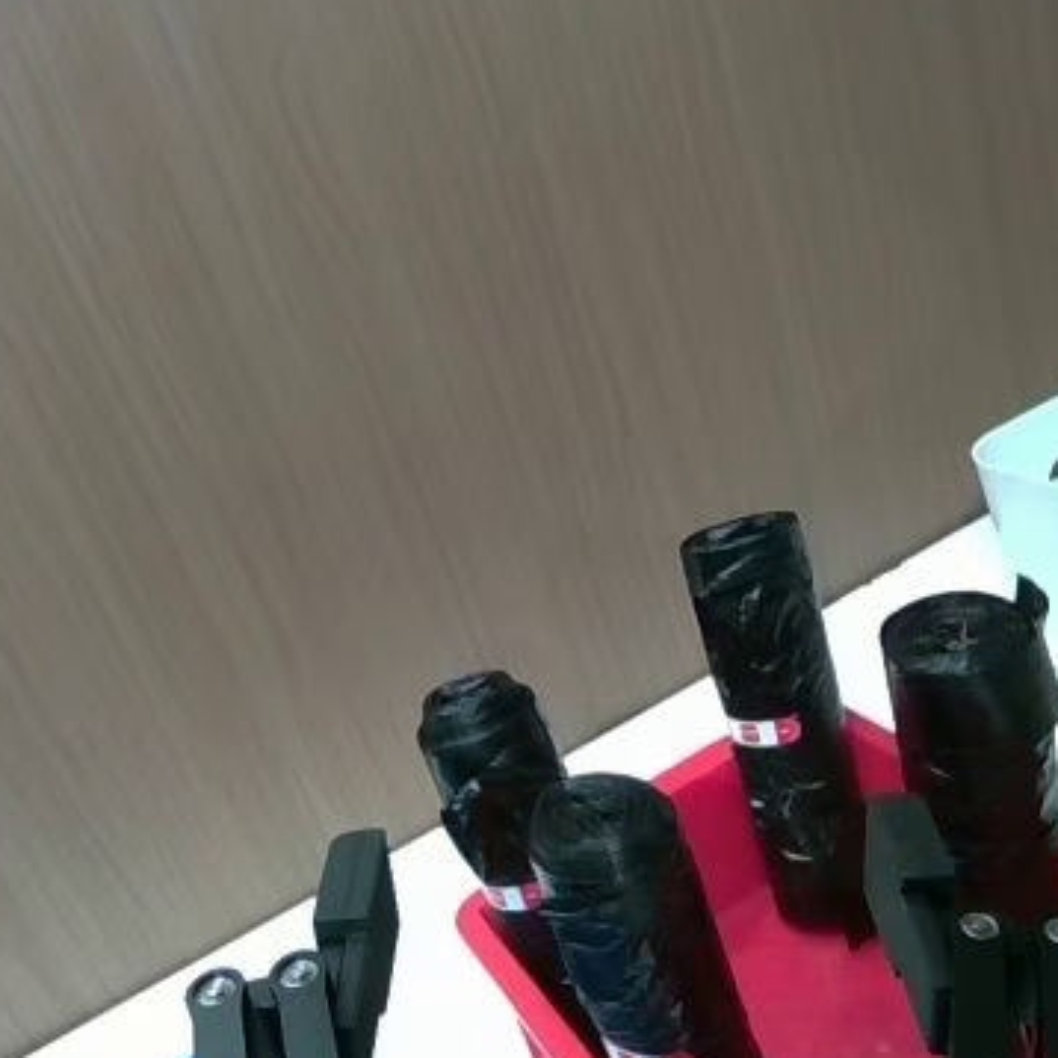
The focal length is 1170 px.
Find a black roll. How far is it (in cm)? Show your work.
Pixel: (625, 905)
Endpoints: (566, 968), (712, 918)
Size in pixels = √((712 − 566)² + (968 − 918)²) = 154 px
Real size ≈ 4.1 cm
Depth = focal length × real size / size in pixels = 1170 × 4.1 / 154 = 31.1 cm
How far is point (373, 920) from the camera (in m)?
0.17
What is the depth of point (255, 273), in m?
0.51
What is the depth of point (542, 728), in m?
0.39
